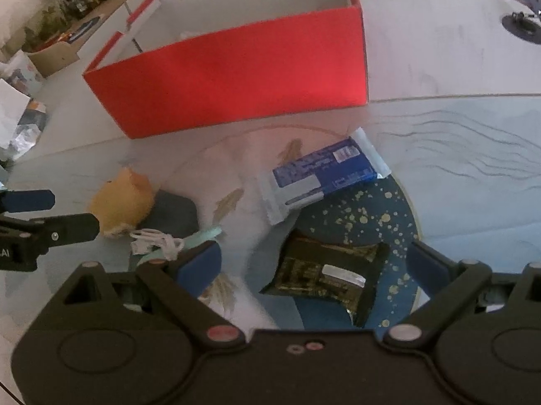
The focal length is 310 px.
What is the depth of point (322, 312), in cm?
17.6
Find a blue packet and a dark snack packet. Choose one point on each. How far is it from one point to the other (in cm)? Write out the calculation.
Blue packet: at (350, 161), depth ≈ 22.8 cm
Dark snack packet: at (314, 269), depth ≈ 17.4 cm
Offset in the image plane ≈ 7.1 cm
Depth offset = 22.8 - 17.4 = 5.4 cm
Straight-line distance = sqrt(offset in the image plane^2 + depth offset^2) = sqrt(7.1^2 + 5.4^2) = 8.9 cm
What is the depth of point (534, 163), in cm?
21.3
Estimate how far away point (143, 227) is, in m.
0.24
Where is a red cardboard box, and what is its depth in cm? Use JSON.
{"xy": [272, 28], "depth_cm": 20.4}
